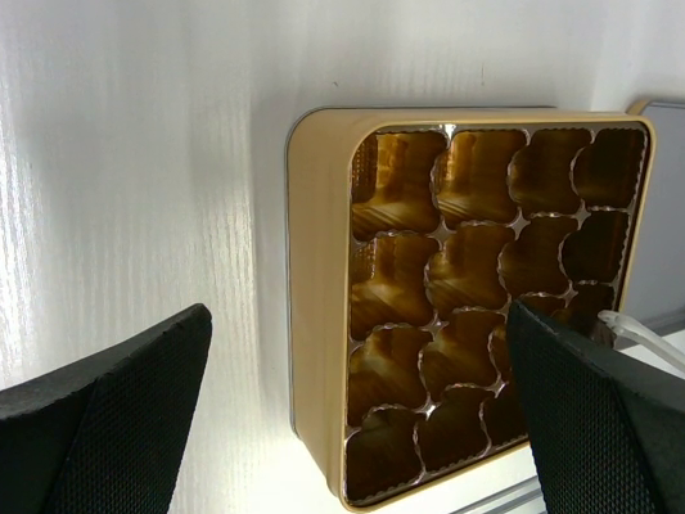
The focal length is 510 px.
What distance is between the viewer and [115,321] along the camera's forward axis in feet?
0.69

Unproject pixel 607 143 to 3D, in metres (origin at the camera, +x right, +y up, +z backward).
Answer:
(0.138, 0.059, -0.256)

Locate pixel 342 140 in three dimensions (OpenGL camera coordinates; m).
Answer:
(0.000, 0.042, -0.182)

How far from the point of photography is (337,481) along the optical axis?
0.22 meters

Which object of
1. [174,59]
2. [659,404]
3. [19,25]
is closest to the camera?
[659,404]

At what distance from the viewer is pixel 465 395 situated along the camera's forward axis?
0.27m

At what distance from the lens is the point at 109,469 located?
93 mm

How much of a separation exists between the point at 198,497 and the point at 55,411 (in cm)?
20.8

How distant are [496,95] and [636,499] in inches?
9.05

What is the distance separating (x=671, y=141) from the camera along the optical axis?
352mm

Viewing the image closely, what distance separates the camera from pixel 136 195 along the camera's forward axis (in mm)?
200

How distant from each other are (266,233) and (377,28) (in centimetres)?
10.5

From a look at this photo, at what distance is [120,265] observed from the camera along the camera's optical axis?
0.672 feet

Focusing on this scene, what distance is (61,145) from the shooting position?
0.598 ft

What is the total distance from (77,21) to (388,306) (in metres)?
0.16

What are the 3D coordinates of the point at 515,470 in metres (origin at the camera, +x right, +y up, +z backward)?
(0.135, -0.166, -0.388)

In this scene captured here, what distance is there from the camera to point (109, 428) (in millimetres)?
93

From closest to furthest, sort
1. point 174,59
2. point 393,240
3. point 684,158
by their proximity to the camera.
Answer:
point 174,59, point 393,240, point 684,158

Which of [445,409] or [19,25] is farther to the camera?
[445,409]

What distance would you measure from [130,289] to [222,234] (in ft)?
0.14

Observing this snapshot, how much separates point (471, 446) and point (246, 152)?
189 millimetres

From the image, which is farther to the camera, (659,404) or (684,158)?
(684,158)

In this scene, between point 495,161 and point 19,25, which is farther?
point 495,161
